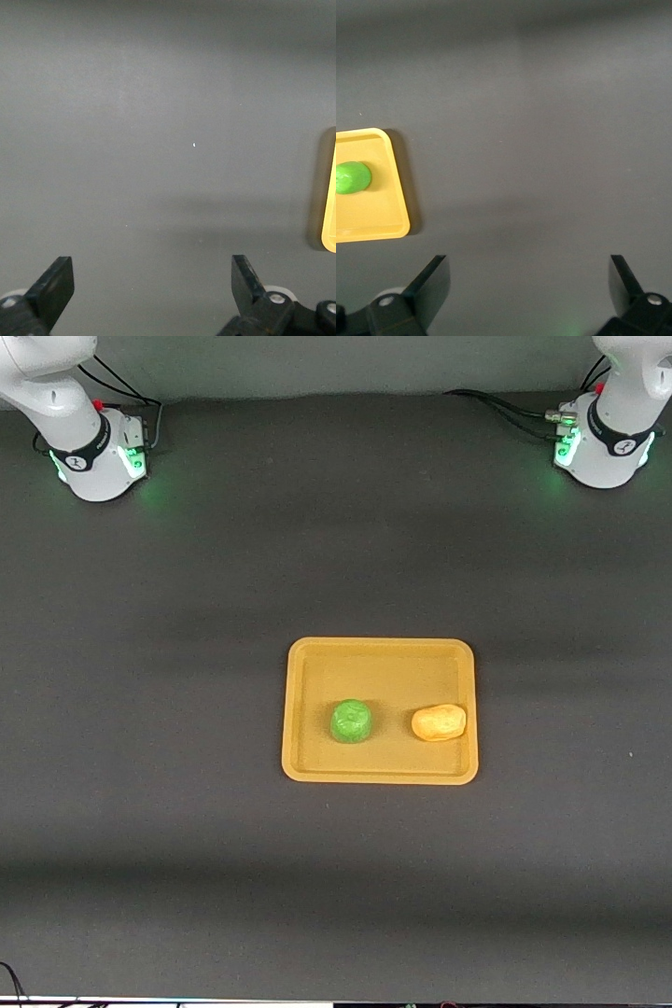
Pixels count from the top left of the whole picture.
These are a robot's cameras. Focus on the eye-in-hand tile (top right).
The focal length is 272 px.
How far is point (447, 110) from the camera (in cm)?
59.9
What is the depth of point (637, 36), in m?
0.538
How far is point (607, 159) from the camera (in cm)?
59.4
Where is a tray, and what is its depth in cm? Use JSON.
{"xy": [394, 188], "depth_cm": 64.7}
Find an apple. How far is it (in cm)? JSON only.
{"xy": [349, 177], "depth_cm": 58.1}
